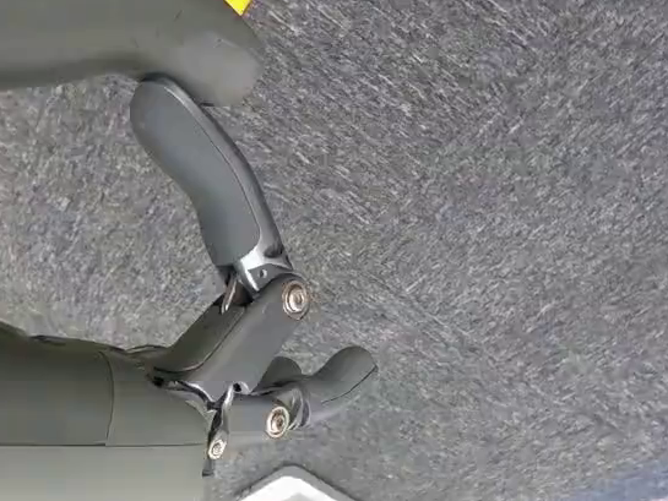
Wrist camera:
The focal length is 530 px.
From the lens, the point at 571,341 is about 82.1 cm away.
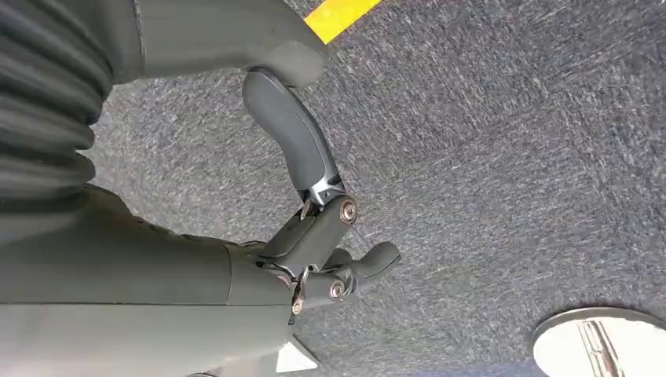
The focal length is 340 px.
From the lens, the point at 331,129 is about 71.3 cm away.
